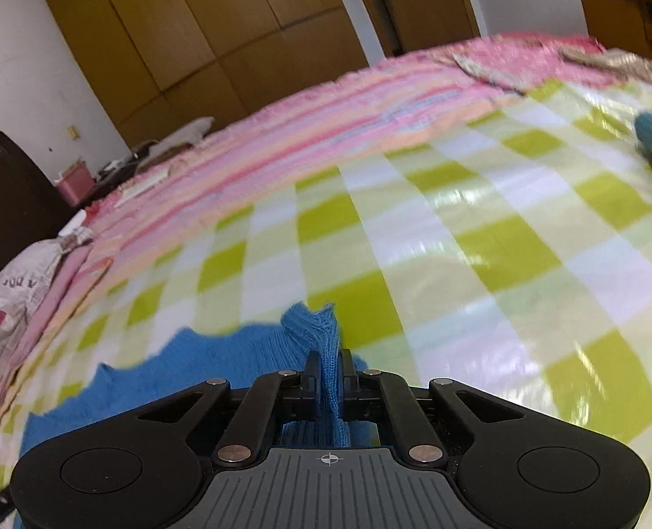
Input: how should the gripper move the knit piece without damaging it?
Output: Lift it slowly with a light pinch so the knit doesn't snag or stretch.
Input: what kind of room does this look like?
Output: a bedroom
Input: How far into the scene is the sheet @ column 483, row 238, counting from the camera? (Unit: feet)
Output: 0.7
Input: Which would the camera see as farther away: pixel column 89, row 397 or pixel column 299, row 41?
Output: pixel column 299, row 41
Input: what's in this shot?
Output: A black gripper is holding a piece of blue ribbed knit fabric over a bed covered with a shiny green and white checked sheet.
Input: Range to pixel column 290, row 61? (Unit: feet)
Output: 5.7
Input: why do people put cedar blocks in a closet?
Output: to keep moths away
